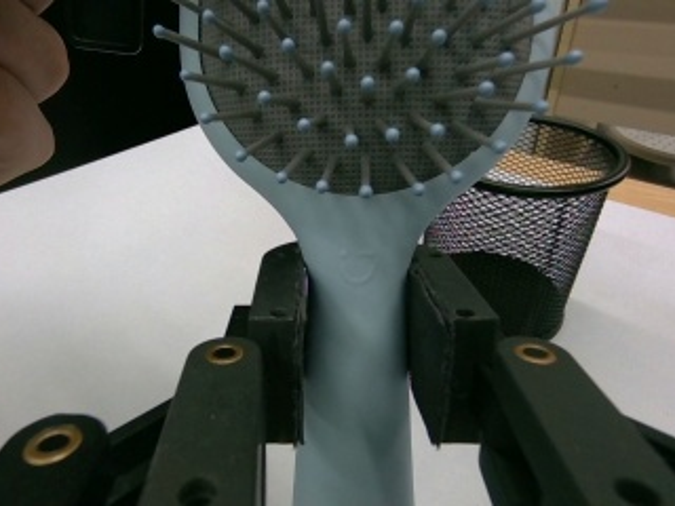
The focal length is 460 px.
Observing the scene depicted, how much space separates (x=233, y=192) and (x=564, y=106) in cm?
126.9

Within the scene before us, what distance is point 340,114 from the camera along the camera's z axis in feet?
0.27

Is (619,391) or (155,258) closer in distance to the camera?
(619,391)

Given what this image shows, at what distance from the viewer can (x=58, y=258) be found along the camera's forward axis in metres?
0.32

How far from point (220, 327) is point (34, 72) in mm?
182

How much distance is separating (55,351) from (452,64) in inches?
10.30

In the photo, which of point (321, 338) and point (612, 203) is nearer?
point (321, 338)

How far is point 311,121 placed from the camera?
0.266 feet

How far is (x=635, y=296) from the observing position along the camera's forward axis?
0.922ft

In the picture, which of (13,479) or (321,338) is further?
(321,338)

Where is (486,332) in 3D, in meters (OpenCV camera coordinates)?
(0.023, 0.013, 0.074)

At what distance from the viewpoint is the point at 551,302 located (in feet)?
0.77

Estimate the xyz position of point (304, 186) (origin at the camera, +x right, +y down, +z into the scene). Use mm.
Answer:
(-6, -13, 86)

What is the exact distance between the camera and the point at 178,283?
0.30 m

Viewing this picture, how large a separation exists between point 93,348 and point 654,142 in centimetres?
195.2

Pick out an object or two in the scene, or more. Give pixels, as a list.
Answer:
- mesh cup [543,224]

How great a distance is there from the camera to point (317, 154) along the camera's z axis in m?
0.08

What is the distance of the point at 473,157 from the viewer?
0.09 m
